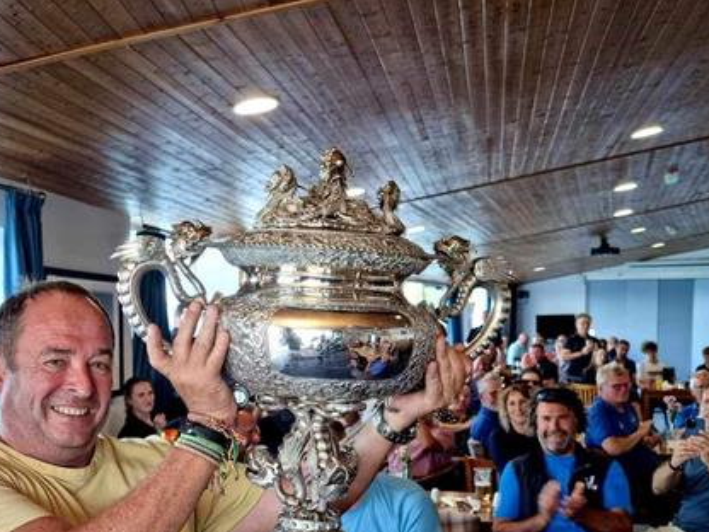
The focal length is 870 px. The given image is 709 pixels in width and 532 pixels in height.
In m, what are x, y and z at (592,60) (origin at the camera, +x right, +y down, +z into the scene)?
(1.13, -0.97, 4.39)

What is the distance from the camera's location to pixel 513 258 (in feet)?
48.0

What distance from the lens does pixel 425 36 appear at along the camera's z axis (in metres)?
3.56

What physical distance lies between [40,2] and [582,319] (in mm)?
9572

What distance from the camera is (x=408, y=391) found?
3.50ft

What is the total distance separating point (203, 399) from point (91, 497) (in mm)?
419

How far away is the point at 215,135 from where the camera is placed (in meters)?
4.39

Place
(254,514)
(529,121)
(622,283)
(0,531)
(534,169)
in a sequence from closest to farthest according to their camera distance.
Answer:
(0,531) → (254,514) → (529,121) → (534,169) → (622,283)

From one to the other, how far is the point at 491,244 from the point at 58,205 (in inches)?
282

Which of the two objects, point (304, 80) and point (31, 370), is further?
point (304, 80)

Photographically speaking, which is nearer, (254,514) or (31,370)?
(31,370)

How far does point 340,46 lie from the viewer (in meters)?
3.42

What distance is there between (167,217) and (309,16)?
4329 millimetres

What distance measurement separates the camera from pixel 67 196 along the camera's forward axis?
6.11 metres

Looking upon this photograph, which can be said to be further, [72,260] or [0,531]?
[72,260]

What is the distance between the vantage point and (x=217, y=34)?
121 inches

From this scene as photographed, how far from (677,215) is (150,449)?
12.2 m

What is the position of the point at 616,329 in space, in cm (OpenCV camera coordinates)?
(616, 155, 2120)

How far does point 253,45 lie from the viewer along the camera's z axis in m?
3.22

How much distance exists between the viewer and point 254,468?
1.03m

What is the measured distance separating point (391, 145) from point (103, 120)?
6.07ft

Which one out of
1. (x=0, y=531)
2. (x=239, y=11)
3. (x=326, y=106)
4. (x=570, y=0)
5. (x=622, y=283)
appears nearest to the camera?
(x=0, y=531)

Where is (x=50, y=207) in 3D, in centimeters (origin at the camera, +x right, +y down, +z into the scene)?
(-209, -40, 592)
